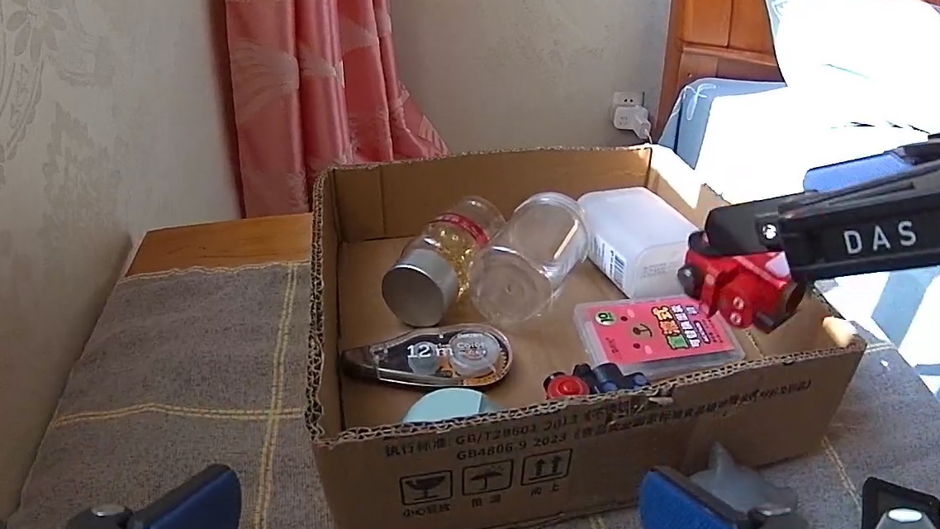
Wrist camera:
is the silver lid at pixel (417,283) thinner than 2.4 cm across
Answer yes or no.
No
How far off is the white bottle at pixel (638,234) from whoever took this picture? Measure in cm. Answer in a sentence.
The camera is separated from the white bottle at pixel (638,234) by 35.8 cm.
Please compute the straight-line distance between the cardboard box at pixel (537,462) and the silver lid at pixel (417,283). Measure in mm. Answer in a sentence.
From the cardboard box at pixel (537,462) to the silver lid at pixel (417,283) it is 135 mm.
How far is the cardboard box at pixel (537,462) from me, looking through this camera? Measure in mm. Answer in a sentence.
Measured from the camera, the cardboard box at pixel (537,462) is 237 mm away.
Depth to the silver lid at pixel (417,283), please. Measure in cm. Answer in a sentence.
The z-distance from the camera to the silver lid at pixel (417,283) is 33.6 cm.
